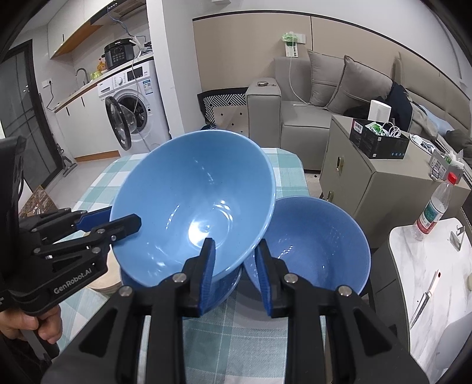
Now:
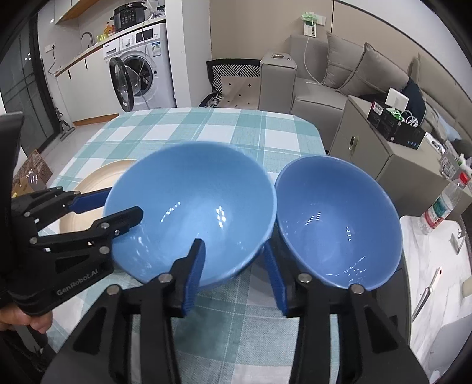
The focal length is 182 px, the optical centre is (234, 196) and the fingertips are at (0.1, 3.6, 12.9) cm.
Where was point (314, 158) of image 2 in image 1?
[292, 199]
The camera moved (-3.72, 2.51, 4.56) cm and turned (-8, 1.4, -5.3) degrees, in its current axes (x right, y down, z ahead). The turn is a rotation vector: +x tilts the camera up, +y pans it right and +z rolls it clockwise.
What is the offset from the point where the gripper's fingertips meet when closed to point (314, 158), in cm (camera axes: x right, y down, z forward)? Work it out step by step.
In image 1: (292, 199)
Lens distortion: too large to triangulate
Depth by eye ≈ 20.9 cm
Right of the camera ≈ 10.1 cm
Down from the camera ≈ -4.8 cm
From the fingertips = (right, down, depth) - fingertips = (10.1, -4.8, 20.9) - (0.1, 3.6, 12.9) = (10.0, -8.4, 8.0) cm
Between the fingers? no
